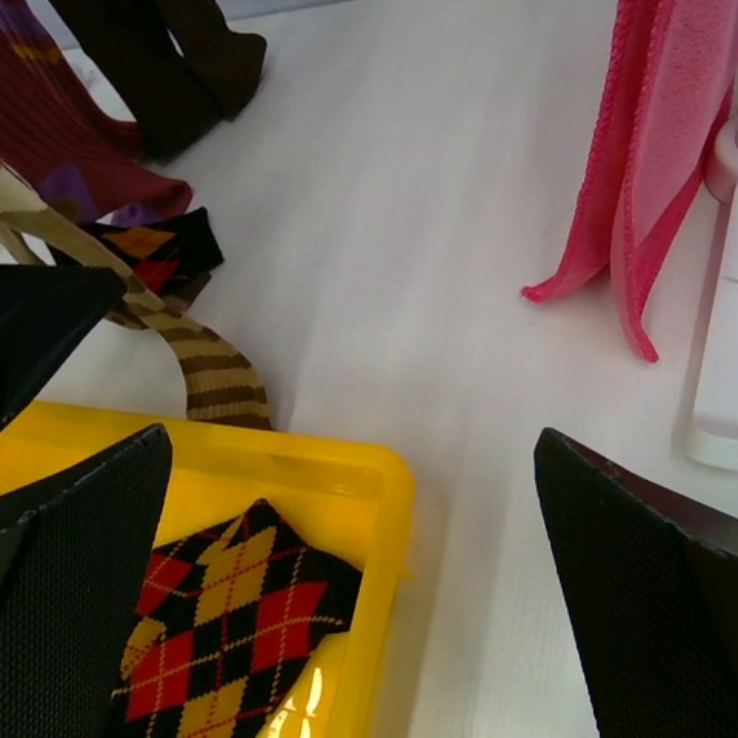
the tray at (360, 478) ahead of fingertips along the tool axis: 63 millimetres
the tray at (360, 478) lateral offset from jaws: Right 2 millimetres
